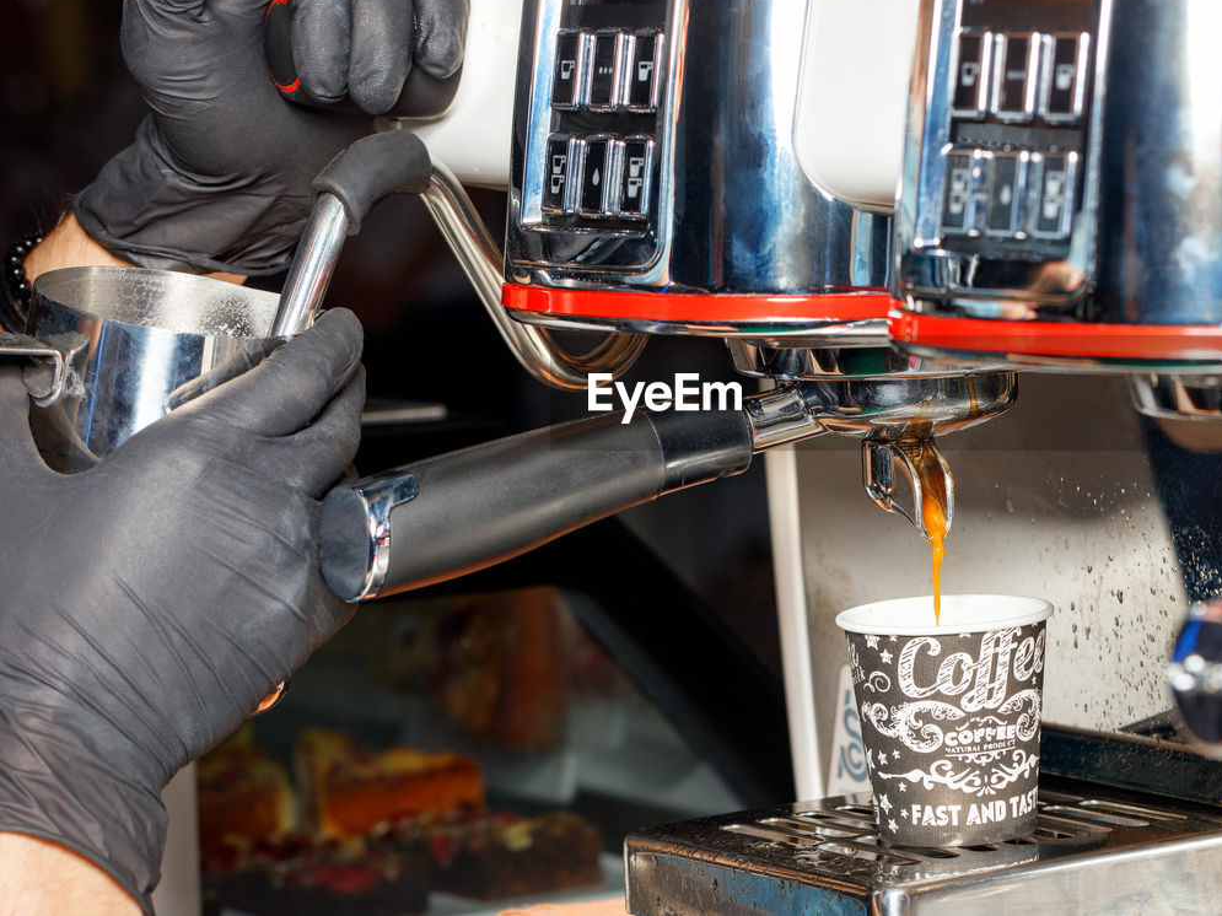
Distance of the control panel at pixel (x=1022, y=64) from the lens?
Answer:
Approx. 78.9 centimetres.
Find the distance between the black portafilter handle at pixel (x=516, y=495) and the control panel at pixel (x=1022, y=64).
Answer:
Approx. 31.4 centimetres.
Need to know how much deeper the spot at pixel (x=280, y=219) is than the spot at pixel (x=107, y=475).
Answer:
Approx. 28.8 centimetres.
